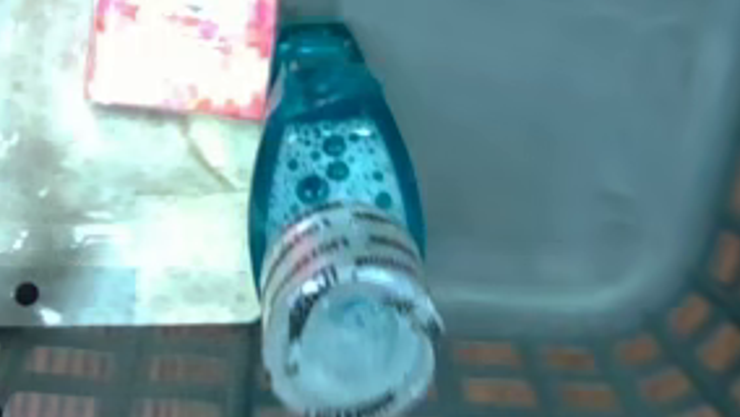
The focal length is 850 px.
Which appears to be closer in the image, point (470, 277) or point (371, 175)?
point (371, 175)

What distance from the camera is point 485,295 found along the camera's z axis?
1.136 ft

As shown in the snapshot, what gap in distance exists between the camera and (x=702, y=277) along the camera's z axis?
13.39 inches

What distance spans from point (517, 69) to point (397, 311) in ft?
0.641

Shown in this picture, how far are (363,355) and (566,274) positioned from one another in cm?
22.1

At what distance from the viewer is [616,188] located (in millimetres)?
340

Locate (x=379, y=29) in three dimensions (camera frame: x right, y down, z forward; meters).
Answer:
(0.004, -0.066, 0.306)

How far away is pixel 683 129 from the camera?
13.19 inches

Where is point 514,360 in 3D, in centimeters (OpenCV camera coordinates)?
(5.6, 5.7, 32.6)

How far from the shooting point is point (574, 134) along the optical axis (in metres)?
0.330

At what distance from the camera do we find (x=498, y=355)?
12.83 inches

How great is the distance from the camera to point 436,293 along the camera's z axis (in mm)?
342

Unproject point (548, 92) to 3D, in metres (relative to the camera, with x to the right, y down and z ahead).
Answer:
(0.070, -0.045, 0.323)

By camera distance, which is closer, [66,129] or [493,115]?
[66,129]

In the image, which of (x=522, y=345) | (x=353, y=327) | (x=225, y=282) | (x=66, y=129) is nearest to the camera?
(x=353, y=327)

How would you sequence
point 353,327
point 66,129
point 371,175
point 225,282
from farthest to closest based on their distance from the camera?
point 225,282 > point 66,129 > point 371,175 > point 353,327

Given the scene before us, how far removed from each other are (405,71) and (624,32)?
8.8cm

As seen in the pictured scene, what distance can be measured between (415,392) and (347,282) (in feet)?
0.079

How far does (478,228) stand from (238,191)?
97 mm

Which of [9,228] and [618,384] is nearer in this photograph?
[9,228]

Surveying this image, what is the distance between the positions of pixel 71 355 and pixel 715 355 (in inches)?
8.93

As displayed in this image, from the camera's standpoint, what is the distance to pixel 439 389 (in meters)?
0.301

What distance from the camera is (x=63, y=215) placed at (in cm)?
29.6
